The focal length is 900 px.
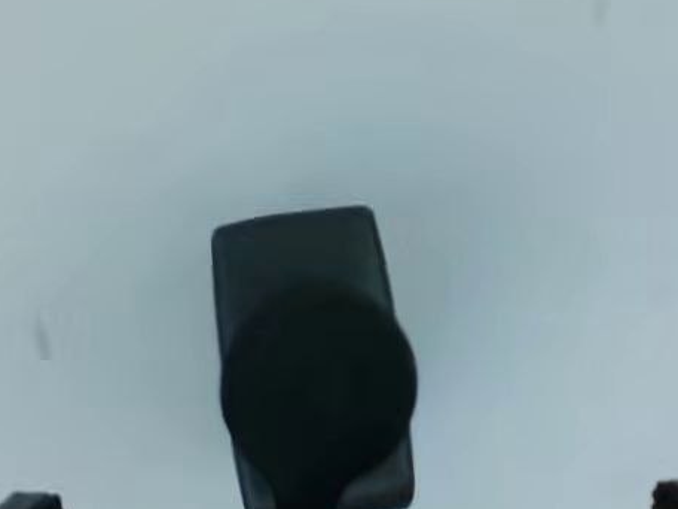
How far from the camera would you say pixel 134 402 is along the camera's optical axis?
0.889ft

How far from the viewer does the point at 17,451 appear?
0.267m

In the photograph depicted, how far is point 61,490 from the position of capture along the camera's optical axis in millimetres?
267

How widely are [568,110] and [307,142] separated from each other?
0.083 metres

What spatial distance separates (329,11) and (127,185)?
3.27 inches

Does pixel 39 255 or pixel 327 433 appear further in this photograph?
pixel 39 255

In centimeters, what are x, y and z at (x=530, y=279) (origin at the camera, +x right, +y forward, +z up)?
(6.0, 28.3, -0.8)

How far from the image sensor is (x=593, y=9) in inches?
11.52

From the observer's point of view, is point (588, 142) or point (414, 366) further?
point (588, 142)

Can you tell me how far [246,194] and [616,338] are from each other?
0.124 meters

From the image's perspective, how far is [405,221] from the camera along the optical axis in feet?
0.926

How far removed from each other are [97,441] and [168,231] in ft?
0.219

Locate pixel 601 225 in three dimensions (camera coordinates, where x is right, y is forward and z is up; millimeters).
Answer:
(83, 287, 9)

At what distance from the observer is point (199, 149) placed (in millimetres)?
279

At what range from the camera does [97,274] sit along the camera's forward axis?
0.273 m

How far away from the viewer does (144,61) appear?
0.920ft

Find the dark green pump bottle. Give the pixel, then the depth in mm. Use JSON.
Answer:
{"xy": [312, 365], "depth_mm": 141}
